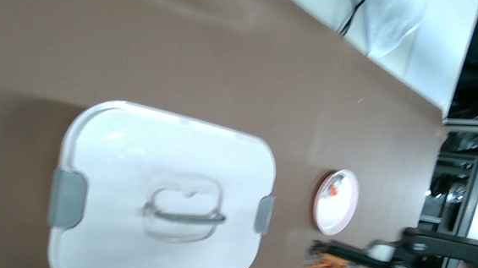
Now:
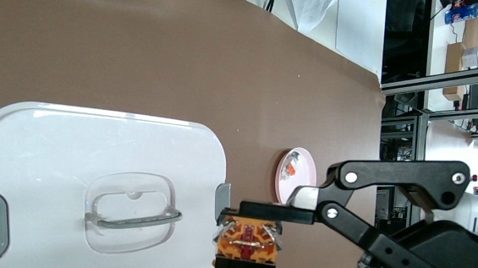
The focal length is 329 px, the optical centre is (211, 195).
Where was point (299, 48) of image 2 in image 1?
[366, 74]
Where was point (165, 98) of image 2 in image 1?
[228, 105]
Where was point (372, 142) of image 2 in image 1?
[423, 177]
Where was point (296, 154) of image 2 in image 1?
[341, 176]
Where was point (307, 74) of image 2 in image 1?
[369, 100]
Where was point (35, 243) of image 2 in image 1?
[102, 220]
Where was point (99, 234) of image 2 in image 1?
[153, 222]
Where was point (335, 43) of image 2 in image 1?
[404, 72]
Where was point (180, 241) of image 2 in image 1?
[219, 241]
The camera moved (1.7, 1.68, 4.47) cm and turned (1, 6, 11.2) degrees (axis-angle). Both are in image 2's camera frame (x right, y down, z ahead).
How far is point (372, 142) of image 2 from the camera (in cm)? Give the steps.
Match in image 1: (423, 177)
Lens distortion: small
Without the rotation = (423, 177) rotated by (-1, -6, -11.2) degrees = (371, 148)
Shift in y = 148 − 142 = 6 px, too small to triangulate
Depth by eye ≈ 125.6 cm
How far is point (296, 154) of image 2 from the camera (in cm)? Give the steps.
Match in image 1: (341, 176)
Lens distortion: small
Without the rotation = (341, 176) rotated by (-1, -6, -11.2) degrees = (297, 162)
Shift in y = 162 − 154 = 8 px, too small to triangulate
Depth by eye ≈ 88.0 cm
